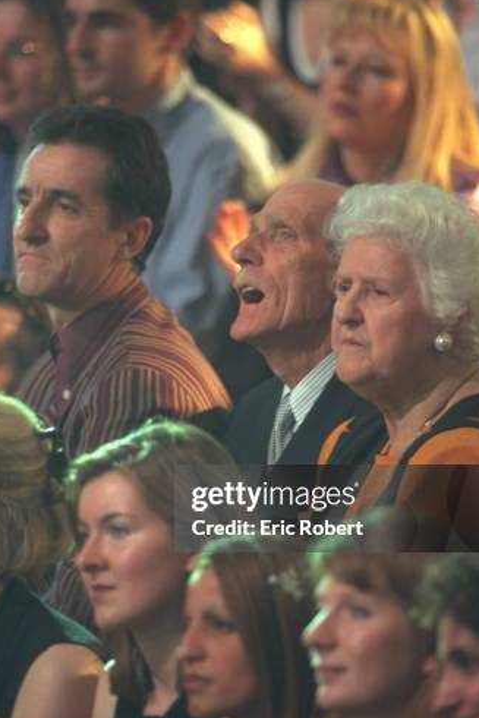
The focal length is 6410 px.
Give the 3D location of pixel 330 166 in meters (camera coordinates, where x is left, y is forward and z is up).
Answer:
(-0.19, 13.25, 0.40)

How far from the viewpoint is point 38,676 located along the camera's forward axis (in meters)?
11.7

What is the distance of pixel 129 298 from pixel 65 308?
137mm

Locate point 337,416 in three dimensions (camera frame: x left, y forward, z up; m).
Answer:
(-0.18, 11.57, -0.10)

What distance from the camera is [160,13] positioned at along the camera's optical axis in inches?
538

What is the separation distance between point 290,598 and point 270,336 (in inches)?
22.5

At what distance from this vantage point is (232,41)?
14.1m

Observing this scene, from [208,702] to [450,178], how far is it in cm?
171

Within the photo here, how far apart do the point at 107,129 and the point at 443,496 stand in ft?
4.07

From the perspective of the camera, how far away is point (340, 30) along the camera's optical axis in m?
13.3

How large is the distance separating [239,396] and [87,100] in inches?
68.4

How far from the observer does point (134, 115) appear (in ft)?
40.8

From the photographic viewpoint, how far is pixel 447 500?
11.3m

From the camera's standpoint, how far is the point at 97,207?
39.6 feet

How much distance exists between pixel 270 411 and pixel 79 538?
42 cm

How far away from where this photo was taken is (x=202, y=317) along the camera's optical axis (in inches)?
495

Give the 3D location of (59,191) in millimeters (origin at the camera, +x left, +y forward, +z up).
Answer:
(339, 12062, 315)

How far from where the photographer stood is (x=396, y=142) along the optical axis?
13.2 meters
